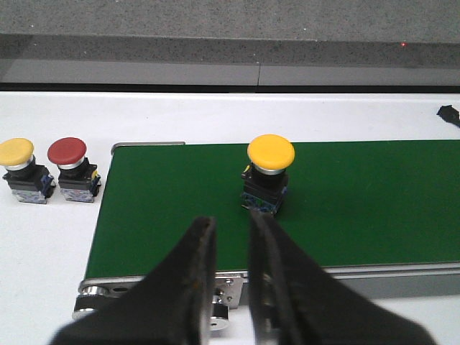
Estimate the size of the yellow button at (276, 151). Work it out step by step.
Actual size: about 3.9 cm
Edges: (247, 151), (294, 151)
Size in pixels = 294 - 247 = 47 px
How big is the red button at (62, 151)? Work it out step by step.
Actual size: about 3.7 cm
Edges: (48, 151), (85, 151)
Size in pixels = 85 - 48 = 37 px
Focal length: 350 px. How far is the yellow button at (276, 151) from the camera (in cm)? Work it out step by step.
Distance from the camera = focal length * actual size / size in pixels = 350 * 3.9 / 47 = 29.0 cm
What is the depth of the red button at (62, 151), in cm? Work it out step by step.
Distance from the camera = focal length * actual size / size in pixels = 350 * 3.7 / 37 = 35.0 cm
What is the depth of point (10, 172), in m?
0.375
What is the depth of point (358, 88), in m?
0.590
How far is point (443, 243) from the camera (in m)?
0.316
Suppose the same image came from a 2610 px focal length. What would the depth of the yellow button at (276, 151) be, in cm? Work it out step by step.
Distance from the camera = focal length * actual size / size in pixels = 2610 * 3.9 / 47 = 216.6 cm
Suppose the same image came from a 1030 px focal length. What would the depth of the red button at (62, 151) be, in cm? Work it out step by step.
Distance from the camera = focal length * actual size / size in pixels = 1030 * 3.7 / 37 = 103.0 cm
